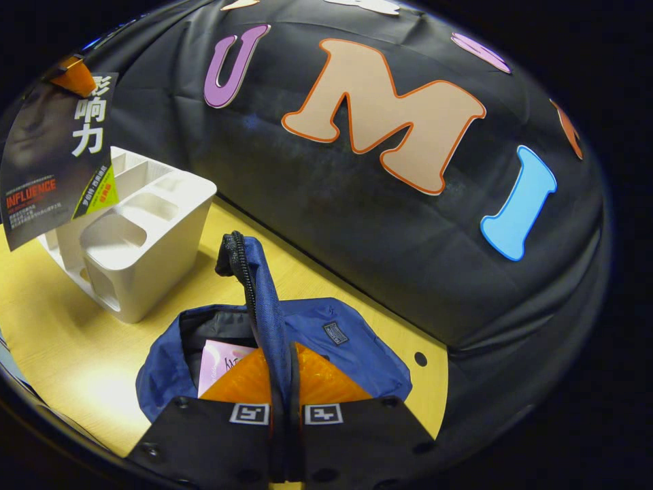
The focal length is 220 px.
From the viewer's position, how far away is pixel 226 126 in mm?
427

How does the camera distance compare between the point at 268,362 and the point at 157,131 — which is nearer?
the point at 268,362

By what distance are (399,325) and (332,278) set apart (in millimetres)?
248

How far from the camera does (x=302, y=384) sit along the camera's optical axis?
0.278ft

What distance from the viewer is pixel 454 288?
470 mm

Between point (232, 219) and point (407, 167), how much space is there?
0.48m

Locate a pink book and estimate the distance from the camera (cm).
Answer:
(222, 357), 21.5 cm

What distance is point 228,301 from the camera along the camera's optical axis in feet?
1.19

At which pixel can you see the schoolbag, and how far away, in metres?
(341, 340), 0.352 metres

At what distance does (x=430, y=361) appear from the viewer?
19.03 inches

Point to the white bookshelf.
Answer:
(143,238)

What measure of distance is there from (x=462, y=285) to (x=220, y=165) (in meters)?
0.72

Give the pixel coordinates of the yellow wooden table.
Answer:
(69, 340)

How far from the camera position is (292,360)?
0.10 m

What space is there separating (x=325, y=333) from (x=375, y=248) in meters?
0.25

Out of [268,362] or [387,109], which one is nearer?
[268,362]

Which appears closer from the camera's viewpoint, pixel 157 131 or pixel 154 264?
pixel 154 264

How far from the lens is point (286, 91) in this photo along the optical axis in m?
0.34

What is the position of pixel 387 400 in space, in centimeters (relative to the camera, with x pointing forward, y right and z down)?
(6.5, 2.9, 7.1)

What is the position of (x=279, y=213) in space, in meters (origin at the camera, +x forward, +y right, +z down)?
(0.539, -0.119, -0.092)

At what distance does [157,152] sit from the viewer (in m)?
0.49
